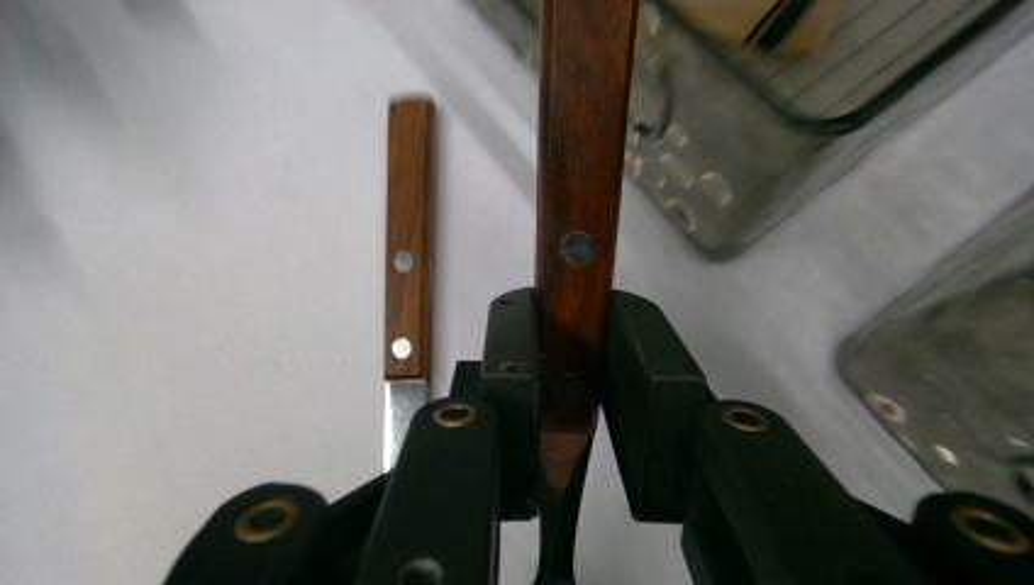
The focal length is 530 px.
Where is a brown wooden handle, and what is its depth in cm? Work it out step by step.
Location: (586, 25)
Edges: (538, 214), (619, 216)
Span in the image = sqrt((619 - 538)^2 + (216 - 214)^2) = 81 px
Real span: about 1.2 cm
Distance = focal length * real span / span in the image = 530 * 1.2 / 81 = 7.9 cm
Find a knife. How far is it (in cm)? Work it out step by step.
Location: (410, 110)
Edges: (385, 283), (429, 284)
Span in the image = sqrt((429 - 385)^2 + (284 - 283)^2) = 44 px
Real span: about 1.4 cm
Distance = focal length * real span / span in the image = 530 * 1.4 / 44 = 16.9 cm
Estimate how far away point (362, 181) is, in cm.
18.7
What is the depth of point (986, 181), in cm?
16.3
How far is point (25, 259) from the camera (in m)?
0.196
